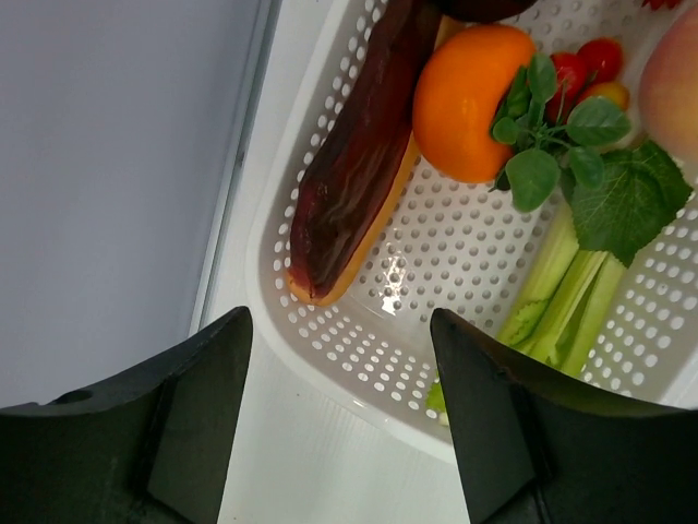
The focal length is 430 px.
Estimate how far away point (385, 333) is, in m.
0.318
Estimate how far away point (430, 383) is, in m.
0.282
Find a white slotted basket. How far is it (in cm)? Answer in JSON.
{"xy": [454, 248], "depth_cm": 30.1}
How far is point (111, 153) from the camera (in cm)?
27.0
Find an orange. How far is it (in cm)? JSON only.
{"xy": [469, 73], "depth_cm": 22.1}
